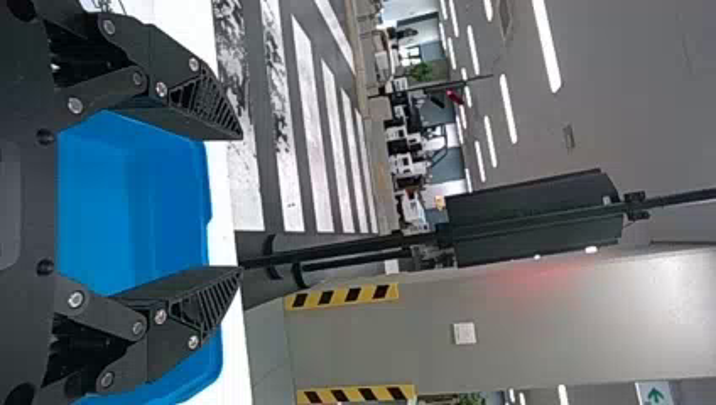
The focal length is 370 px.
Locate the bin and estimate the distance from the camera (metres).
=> (134, 210), 0.47 metres
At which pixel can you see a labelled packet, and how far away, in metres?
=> not in view
